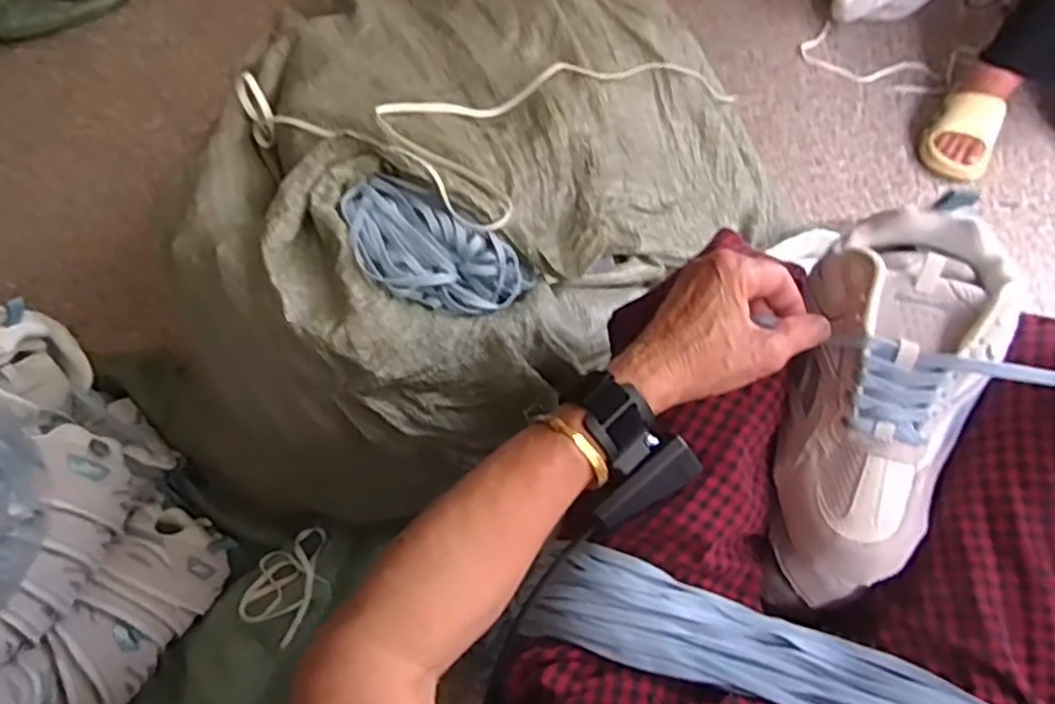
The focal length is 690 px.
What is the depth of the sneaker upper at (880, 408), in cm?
43.9
